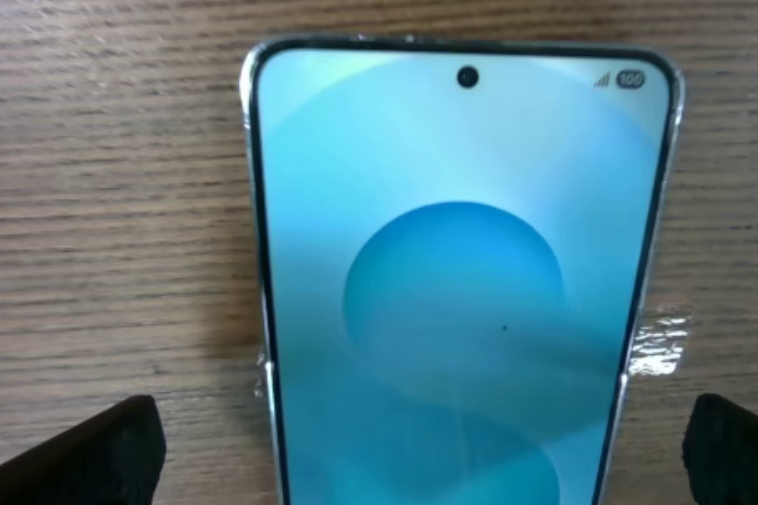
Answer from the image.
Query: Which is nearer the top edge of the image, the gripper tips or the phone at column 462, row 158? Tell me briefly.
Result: The phone at column 462, row 158 is nearer the top of the image than the gripper tips.
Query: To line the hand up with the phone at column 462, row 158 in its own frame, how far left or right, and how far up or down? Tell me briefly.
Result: Shift 7 mm to the right and 44 mm up.
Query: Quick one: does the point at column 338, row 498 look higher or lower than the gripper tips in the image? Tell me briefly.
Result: In the image, the point at column 338, row 498 appears lower than the gripper tips.
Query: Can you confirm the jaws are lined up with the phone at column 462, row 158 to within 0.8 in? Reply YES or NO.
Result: NO.
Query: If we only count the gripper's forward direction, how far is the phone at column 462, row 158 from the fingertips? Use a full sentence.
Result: In the gripper's forward direction, the gap from the tips to the phone at column 462, row 158 measures 16 mm.
